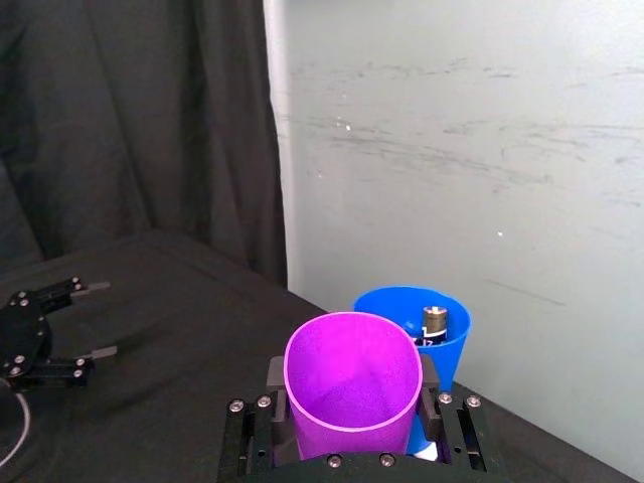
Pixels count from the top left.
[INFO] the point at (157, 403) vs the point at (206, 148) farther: point at (206, 148)
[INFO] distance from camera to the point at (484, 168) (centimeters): 61.7
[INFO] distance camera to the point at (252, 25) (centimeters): 79.1
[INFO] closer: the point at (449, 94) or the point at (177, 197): point at (449, 94)
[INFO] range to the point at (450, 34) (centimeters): 58.6
